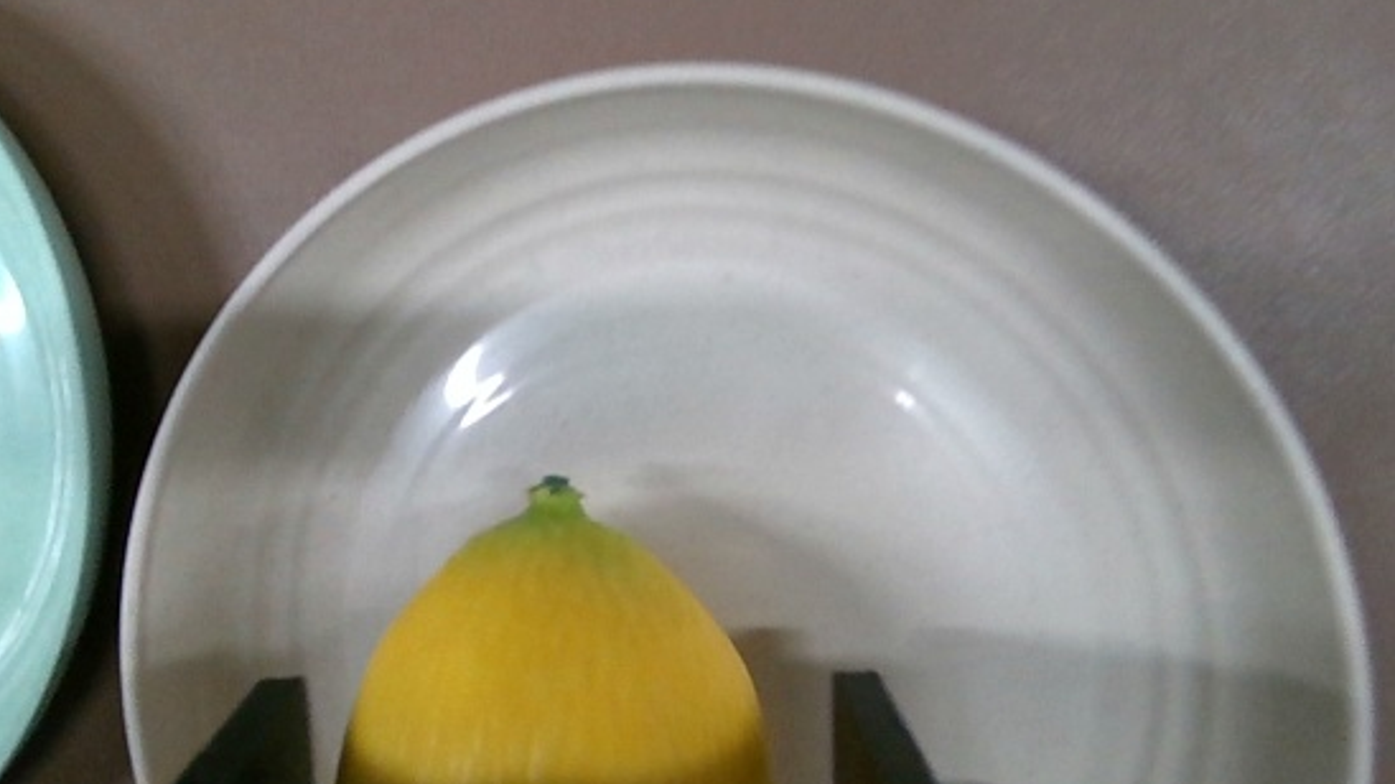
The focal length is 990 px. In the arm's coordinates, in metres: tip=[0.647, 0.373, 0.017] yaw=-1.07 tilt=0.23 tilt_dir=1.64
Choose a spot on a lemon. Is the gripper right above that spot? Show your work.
Lemon: at (558, 719)
Spot straight below the gripper: (572, 696)
Gap right in the picture ≈ 0.009 m
Gap up in the picture ≈ 0.012 m, after correcting for the viewing angle (in raw pixels, the point is below the landing spot)
Picture right, in the arm's axes = (cos(yaw), sin(yaw)) = (cos(-1.07), sin(-1.07)) = (0.480, -0.877)
Picture up, in the arm's axes = (-sin(yaw), cos(yaw)) = (0.877, 0.480)
Move = gap right × picture right + gap up × picture up = 0.009 × (0.480, -0.877) + 0.012 × (0.877, 0.480) = (0.015, -0.002) m
Target = tip + move = (0.647, 0.373) + (0.015, -0.002) = (0.662, 0.371) m
Distance to move = √(0.015² + (-0.002)²) = 0.015 m
Lined up (within 0.02 m)? 0.015 < 0.02, so yes
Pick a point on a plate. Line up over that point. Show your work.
Plate: at (836, 309)
Spot straight below the gripper: (572, 696)
Gap right in the picture ≈ 0.044 m
Gap up in the picture ≈ 0.064 m
Picture right, in the arm's axes = (cos(yaw), sin(yaw)) = (cos(-1.07), sin(-1.07)) = (0.480, -0.877)
Picture up, in the arm's axes = (-sin(yaw), cos(yaw)) = (0.877, 0.480)
Move = gap right × picture right + gap up × picture up = 0.044 × (0.480, -0.877) + 0.064 × (0.877, 0.480) = (0.077, -0.008) m
Target = tip + move = (0.647, 0.373) + (0.077, -0.008) = (0.724, 0.365) m
Distance to move = √(0.077² + (-0.008)²) = 0.077 m
Lined up before moving (within 0.02 m)? 0.077 ≥ 0.02, so no
